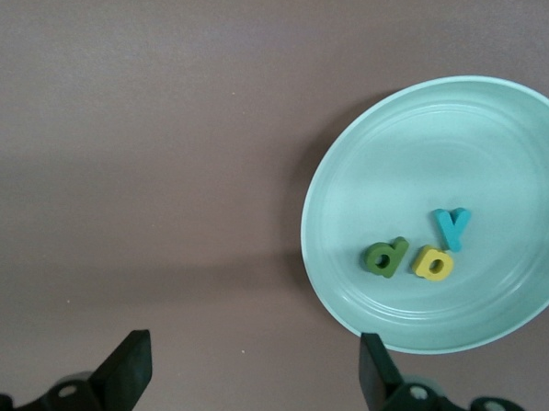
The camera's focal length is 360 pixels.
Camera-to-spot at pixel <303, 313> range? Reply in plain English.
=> It's about 11.3 inches away.
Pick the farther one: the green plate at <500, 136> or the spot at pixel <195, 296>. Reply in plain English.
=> The spot at pixel <195, 296> is further away.
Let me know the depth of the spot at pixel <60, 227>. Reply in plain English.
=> It's 10.6 inches away.
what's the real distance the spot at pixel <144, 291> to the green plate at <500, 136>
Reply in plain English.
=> About 11.2 inches, straight-line.
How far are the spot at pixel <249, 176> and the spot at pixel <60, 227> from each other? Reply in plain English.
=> Roughly 5.9 inches in a straight line.
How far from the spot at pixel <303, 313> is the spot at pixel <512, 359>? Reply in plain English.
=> It's about 7.3 inches.
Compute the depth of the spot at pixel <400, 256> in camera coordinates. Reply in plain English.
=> 10.2 inches from the camera.
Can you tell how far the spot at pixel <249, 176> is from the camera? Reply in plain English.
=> The depth is 10.1 inches.
